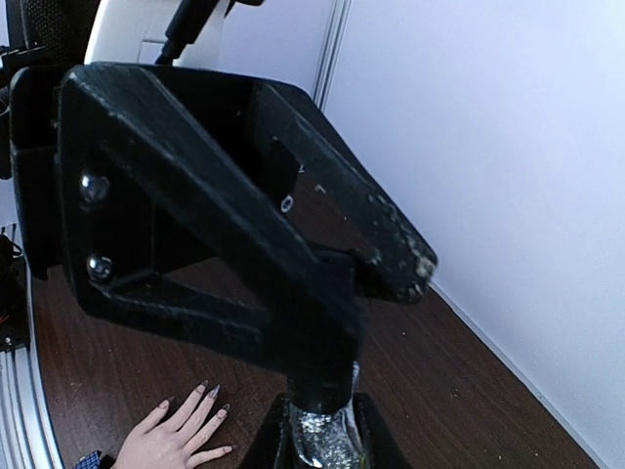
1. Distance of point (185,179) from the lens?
2.0 inches
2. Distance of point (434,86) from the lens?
22.2 inches
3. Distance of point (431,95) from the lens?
22.6 inches
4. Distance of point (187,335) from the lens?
2.6 inches
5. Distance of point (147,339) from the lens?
17.2 inches
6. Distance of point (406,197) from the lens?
27.0 inches
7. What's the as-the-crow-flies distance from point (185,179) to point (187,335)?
1.4 inches
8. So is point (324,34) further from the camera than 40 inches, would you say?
no
